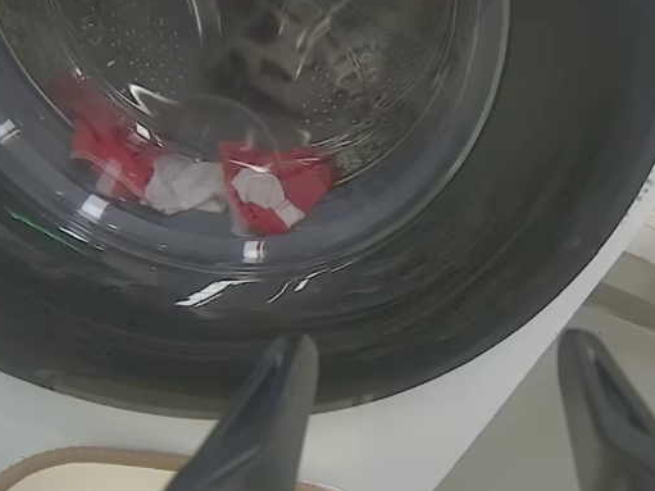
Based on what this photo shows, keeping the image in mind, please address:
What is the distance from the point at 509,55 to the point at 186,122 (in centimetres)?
23.6

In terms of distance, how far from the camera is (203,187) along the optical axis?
47.2cm

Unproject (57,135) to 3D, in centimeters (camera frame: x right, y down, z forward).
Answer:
(-17.0, -7.0, 42.7)

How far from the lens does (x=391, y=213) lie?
0.403m

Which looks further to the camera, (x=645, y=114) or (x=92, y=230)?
(x=92, y=230)

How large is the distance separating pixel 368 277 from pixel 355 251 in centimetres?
2.2

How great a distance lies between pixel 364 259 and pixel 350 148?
84 millimetres

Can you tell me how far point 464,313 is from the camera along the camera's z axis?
38.5 cm

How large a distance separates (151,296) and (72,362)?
59mm

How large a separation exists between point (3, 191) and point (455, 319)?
27.4cm

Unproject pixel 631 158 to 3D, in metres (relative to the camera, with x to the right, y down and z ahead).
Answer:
(0.167, -0.048, 0.321)

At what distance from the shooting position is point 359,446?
0.519 meters

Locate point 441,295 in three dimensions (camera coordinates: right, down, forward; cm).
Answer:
(7.2, 3.3, 38.7)

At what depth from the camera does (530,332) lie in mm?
452

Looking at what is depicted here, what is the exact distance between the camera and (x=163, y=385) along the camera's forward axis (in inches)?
16.23

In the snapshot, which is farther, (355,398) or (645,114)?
(355,398)

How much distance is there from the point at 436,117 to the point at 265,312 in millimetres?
165

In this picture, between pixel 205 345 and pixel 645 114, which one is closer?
pixel 645 114

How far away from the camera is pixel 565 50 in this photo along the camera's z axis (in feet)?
1.012

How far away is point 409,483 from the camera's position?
0.552m

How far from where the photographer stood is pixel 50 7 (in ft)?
1.316
